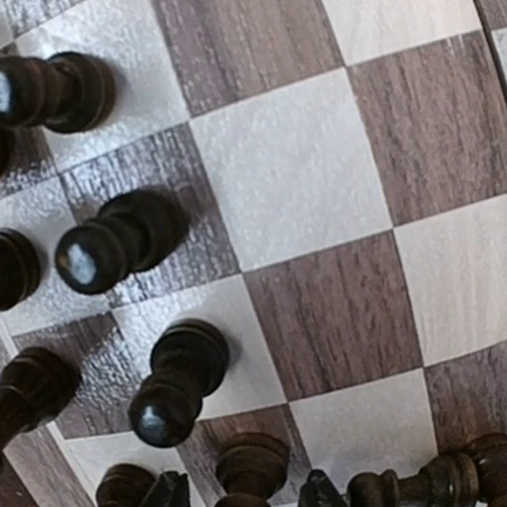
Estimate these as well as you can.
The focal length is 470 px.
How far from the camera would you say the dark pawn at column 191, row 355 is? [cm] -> 8.4
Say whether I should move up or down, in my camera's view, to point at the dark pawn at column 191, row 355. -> up
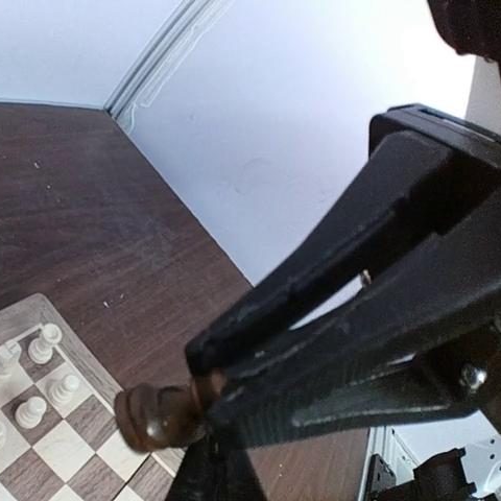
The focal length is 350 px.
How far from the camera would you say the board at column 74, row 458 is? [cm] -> 18.3
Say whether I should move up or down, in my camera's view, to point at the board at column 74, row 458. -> down
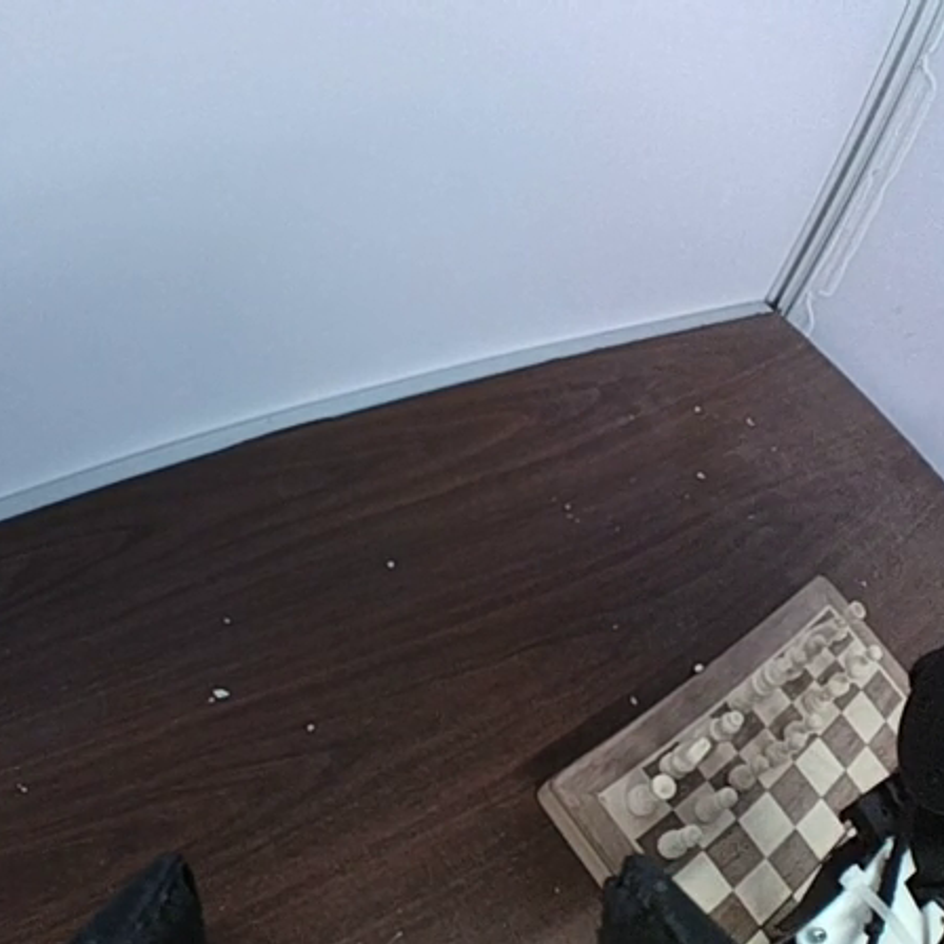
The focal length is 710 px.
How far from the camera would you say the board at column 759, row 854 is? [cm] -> 34.1
